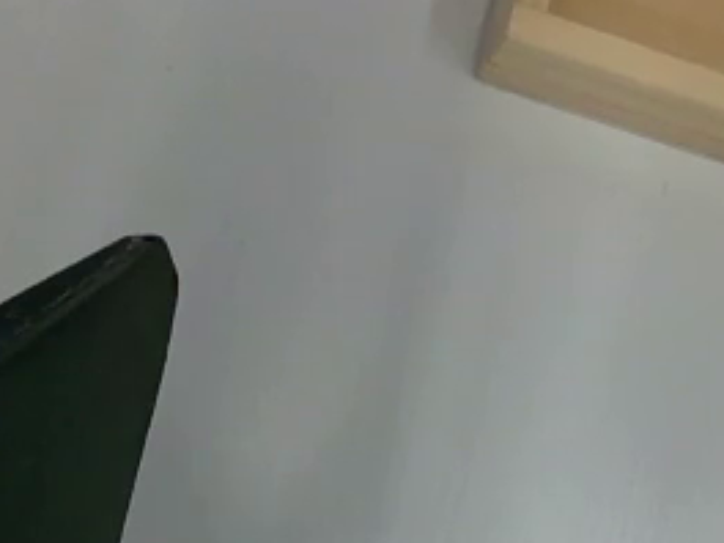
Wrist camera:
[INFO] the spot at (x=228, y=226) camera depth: 16.7 in
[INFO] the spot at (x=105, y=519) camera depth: 5.3 in
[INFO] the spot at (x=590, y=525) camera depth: 16.7 in
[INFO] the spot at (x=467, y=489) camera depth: 16.5 in
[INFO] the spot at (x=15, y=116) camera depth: 16.6 in
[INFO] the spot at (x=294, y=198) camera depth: 16.9 in
